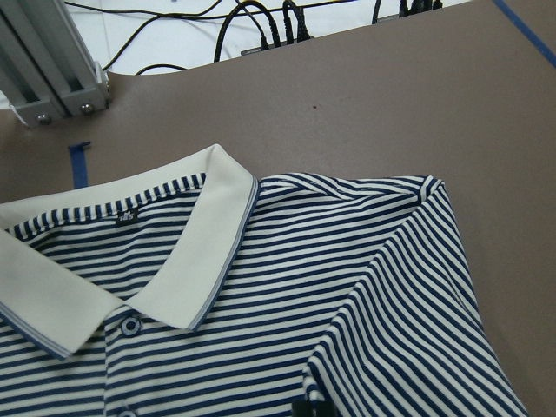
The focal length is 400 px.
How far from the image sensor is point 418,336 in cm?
21.9

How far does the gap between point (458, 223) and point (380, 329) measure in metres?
0.097

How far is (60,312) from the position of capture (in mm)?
238

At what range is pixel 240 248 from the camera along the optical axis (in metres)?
0.264

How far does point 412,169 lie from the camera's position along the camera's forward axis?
0.960 ft

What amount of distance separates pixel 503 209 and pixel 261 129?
0.183 m

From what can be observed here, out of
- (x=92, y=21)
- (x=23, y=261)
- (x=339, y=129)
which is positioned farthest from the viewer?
(x=92, y=21)

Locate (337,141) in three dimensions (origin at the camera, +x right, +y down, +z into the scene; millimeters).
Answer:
(45, -50, 307)

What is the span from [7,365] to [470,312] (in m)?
0.267

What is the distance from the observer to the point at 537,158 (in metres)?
0.295

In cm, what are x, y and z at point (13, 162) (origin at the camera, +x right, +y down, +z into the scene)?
(-20.0, -3.3, 30.1)

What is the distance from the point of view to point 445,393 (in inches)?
7.81

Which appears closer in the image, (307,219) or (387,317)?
(387,317)

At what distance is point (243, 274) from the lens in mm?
255

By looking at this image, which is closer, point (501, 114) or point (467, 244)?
point (467, 244)

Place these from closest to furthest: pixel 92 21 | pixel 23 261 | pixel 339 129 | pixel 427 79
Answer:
pixel 23 261, pixel 339 129, pixel 427 79, pixel 92 21

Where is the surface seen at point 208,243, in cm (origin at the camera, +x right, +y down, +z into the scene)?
(-4.5, 2.4, 25.9)

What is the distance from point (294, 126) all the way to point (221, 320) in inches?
6.20

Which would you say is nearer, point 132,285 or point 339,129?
point 132,285

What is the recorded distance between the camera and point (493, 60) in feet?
1.144

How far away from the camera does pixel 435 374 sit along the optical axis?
204 mm

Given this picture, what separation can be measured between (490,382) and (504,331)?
0.044m

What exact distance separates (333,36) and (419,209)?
0.638 ft
